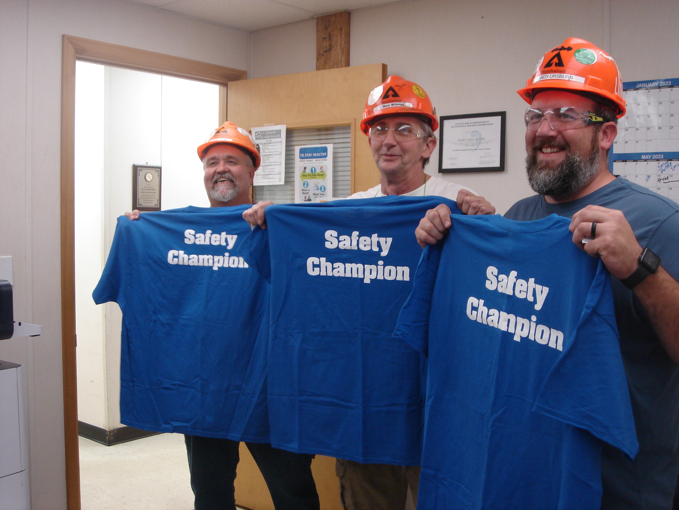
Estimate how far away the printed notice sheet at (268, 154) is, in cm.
316.6
